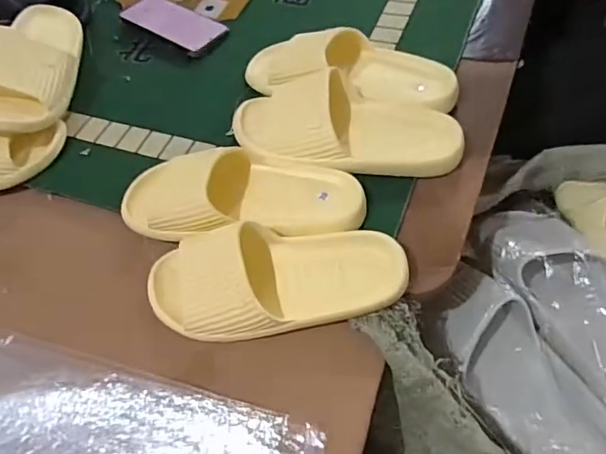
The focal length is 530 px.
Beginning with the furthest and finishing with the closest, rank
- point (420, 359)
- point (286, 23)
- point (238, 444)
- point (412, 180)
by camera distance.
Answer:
1. point (286, 23)
2. point (412, 180)
3. point (420, 359)
4. point (238, 444)

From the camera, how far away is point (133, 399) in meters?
0.476

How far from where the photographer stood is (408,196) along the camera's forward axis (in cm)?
56.1

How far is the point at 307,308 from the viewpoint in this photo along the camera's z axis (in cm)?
49.3

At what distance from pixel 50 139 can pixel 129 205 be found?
0.166 m

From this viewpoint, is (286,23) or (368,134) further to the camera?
(286,23)

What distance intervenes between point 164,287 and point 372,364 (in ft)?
0.692

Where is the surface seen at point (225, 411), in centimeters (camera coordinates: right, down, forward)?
(-6.7, 16.0, 45.9)

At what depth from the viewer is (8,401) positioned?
493mm

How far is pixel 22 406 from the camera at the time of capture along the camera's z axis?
19.26 inches

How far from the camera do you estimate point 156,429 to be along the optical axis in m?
0.461

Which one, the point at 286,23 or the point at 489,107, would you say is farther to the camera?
the point at 286,23

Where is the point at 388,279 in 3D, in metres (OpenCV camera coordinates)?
(0.079, 0.049, 0.491)

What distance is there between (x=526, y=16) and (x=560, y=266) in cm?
36.9

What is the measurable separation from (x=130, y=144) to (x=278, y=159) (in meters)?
0.197

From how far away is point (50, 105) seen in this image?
633 millimetres

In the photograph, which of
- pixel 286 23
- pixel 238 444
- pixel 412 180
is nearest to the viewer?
pixel 238 444

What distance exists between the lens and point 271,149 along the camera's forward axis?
59.0cm

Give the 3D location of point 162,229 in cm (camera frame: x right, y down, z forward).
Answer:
(-14.3, 0.3, 54.1)

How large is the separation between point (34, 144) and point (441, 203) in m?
0.473

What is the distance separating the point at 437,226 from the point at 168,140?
338mm

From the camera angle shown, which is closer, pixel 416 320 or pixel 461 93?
pixel 416 320

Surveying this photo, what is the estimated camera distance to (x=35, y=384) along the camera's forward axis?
50.2 cm
